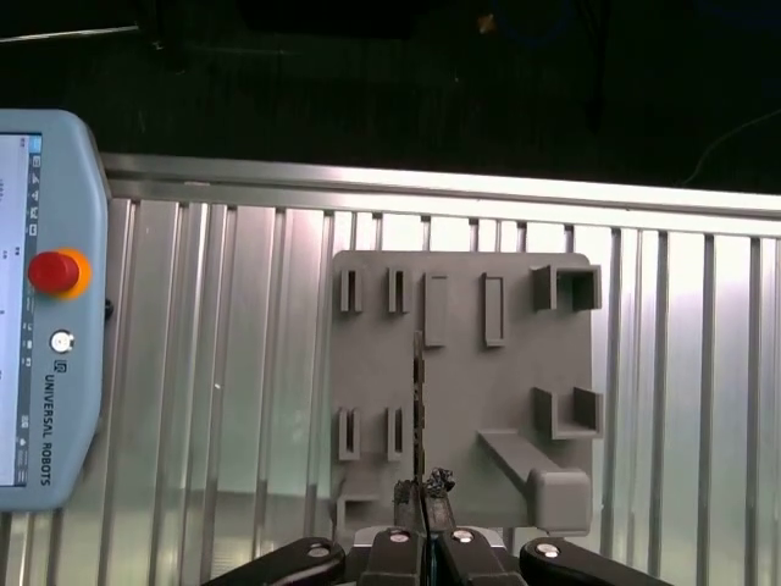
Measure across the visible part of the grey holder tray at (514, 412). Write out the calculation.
Physical size ≈ 19.9 cm
Edge pixels: (332, 393), (598, 393)
Apparent size = 598 - 332 = 266 px
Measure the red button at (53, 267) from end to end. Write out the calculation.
Physical size ≈ 2.9 cm
Edge pixels: (53, 252), (53, 293)
Apparent size = 293 - 252 = 41 px
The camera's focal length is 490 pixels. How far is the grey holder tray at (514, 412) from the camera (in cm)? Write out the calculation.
Depth = focal length * physical size / apparent size = 490 * 19.9 / 266 = 36.7 cm
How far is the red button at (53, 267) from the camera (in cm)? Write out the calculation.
Depth = focal length * physical size / apparent size = 490 * 2.9 / 41 = 34.7 cm
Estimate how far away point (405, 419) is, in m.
0.373
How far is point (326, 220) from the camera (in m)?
0.395
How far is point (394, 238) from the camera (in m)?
0.393
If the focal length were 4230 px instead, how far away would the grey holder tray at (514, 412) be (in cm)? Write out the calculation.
Depth = focal length * physical size / apparent size = 4230 * 19.9 / 266 = 316.5 cm
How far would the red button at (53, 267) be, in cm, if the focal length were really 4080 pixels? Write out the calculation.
Depth = focal length * physical size / apparent size = 4080 * 2.9 / 41 = 288.6 cm
